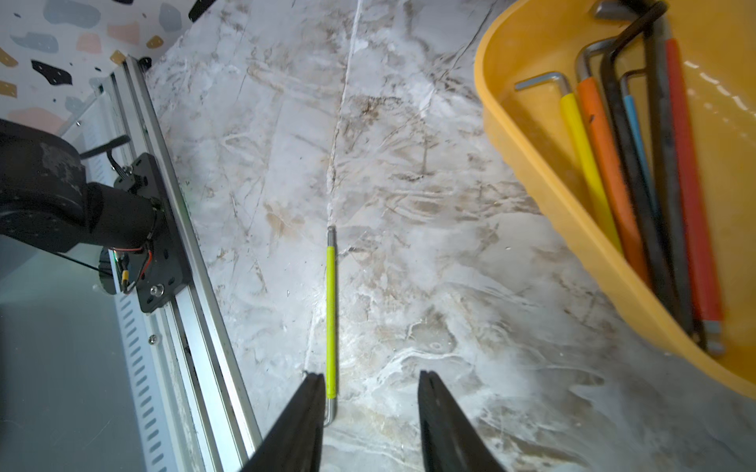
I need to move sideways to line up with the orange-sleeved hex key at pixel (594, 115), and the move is 16.5 cm right.
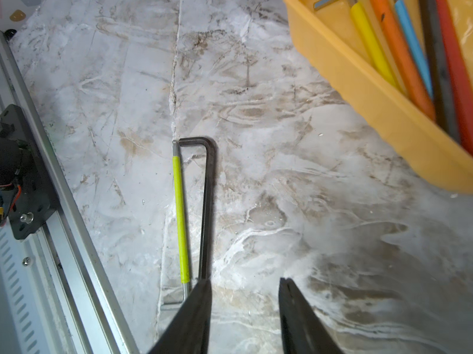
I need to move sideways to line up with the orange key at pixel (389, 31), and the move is 12.7 cm right.
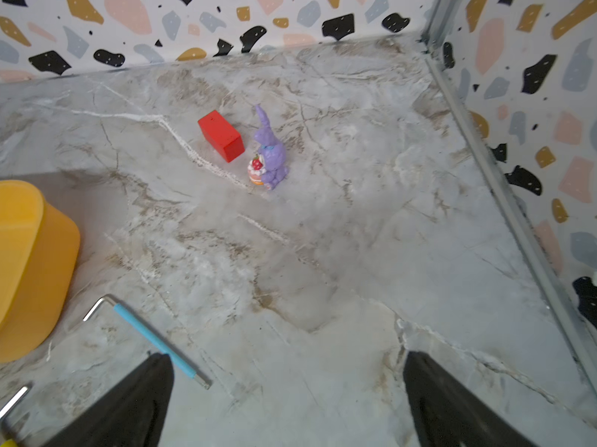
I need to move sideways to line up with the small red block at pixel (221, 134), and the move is 8.7 cm left.
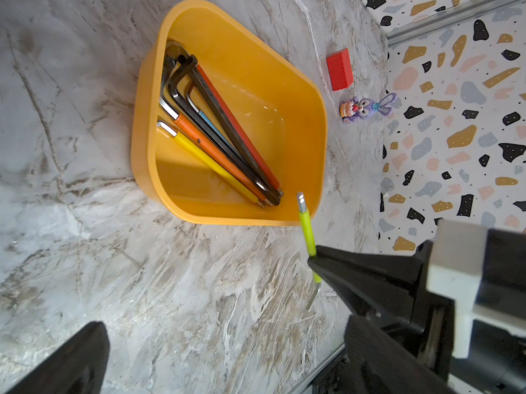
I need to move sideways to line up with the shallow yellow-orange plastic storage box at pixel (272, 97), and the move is 5.9 cm right.
